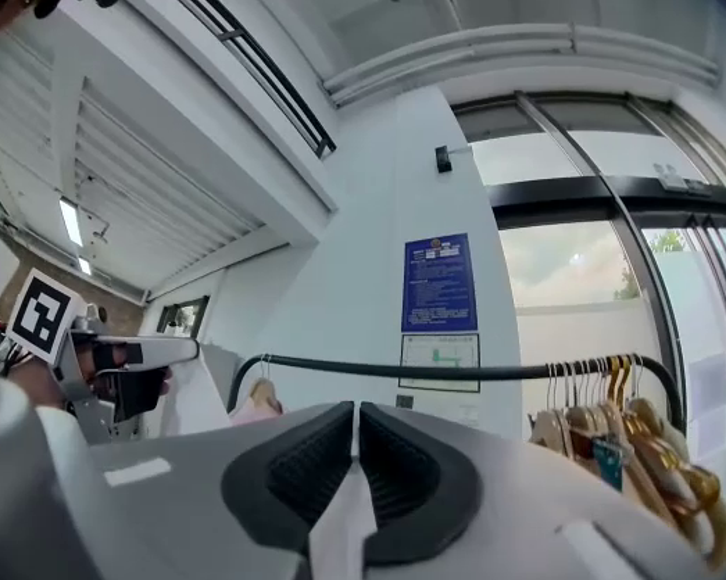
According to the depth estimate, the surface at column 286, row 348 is 110 centimetres from the camera.
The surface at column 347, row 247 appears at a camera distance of 121 centimetres.
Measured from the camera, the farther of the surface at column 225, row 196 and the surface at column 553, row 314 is the surface at column 225, row 196.
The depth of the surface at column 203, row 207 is 148 centimetres.
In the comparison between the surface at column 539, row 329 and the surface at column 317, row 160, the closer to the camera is the surface at column 539, row 329.
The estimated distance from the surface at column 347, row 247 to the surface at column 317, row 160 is 66 centimetres.
